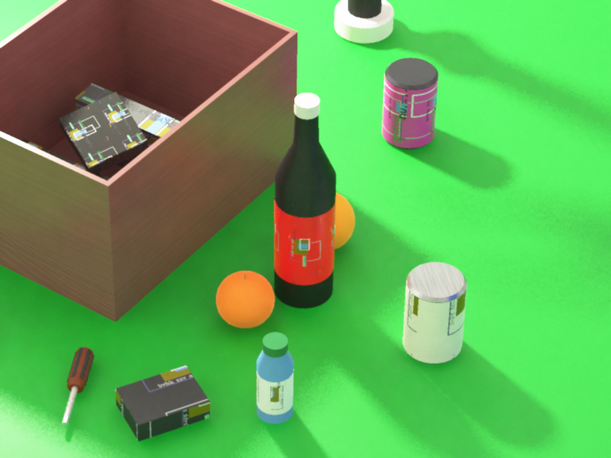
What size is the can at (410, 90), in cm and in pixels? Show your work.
Actual size ≈ 12.7 cm
Edge pixels: (407, 149), (412, 57)
Size in pixels = √((412 - 407)² + (149 - 57)²) = 92 px
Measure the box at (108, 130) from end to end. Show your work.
Actual size ≈ 8.7 cm
Edge pixels: (73, 148), (133, 119)
Size in pixels = √((133 - 73)² + (148 - 119)²) = 67 px
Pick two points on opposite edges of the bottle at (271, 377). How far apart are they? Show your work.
Actual size ≈ 4.2 cm
Edge pixels: (257, 377), (292, 377)
Size in pixels = 292 - 257 = 35 px
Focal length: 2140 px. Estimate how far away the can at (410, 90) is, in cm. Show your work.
Depth = focal length × actual size / size in pixels = 2140 × 12.7 / 92 = 295.4 cm
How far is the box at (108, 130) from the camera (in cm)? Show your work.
Depth = focal length × actual size / size in pixels = 2140 × 8.7 / 67 = 277.9 cm
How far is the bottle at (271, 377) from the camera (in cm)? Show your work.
Depth = focal length × actual size / size in pixels = 2140 × 4.2 / 35 = 256.8 cm
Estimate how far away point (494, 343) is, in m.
2.682
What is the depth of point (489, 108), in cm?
306.2
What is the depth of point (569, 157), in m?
2.977
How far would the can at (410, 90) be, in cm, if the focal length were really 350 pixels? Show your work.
Depth = focal length × actual size / size in pixels = 350 × 12.7 / 92 = 48.3 cm
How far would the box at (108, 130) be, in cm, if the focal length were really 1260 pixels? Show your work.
Depth = focal length × actual size / size in pixels = 1260 × 8.7 / 67 = 163.6 cm
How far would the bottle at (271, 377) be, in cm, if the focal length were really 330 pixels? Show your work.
Depth = focal length × actual size / size in pixels = 330 × 4.2 / 35 = 39.6 cm
